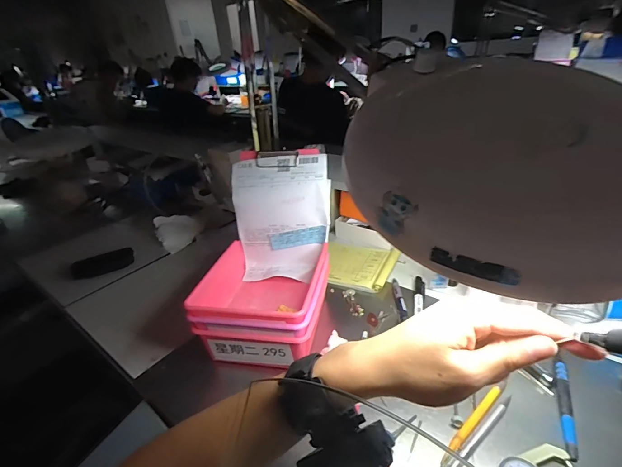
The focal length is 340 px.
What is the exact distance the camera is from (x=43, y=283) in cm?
65.5

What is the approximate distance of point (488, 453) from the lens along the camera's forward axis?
33.2 cm

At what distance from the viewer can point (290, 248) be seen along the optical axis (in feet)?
1.79

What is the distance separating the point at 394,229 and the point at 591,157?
0.12 meters

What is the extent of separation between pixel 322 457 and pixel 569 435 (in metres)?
0.26

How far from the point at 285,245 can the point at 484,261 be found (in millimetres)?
392

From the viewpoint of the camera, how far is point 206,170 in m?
0.85

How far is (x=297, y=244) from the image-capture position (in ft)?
1.78

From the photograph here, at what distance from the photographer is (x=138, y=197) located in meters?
1.06

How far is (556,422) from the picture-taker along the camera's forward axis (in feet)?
1.16

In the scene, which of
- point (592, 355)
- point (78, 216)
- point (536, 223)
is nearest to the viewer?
point (536, 223)

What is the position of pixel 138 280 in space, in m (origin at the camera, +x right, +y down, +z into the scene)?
(-0.344, 0.094, 0.685)

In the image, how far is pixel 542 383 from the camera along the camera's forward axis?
1.291ft

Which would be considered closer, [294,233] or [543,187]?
[543,187]

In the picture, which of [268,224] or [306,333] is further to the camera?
[268,224]

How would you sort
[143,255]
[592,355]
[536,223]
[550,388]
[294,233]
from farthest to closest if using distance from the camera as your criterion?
[143,255], [294,233], [550,388], [592,355], [536,223]

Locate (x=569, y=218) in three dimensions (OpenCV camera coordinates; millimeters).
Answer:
(140, -8, 186)

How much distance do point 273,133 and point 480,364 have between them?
659 mm

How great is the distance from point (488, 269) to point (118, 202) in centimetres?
107.3

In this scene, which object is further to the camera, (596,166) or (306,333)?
(306,333)

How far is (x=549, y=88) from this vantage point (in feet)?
0.75

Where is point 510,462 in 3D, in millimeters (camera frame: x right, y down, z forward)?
(183, 211, 316)

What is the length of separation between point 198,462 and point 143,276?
0.51m
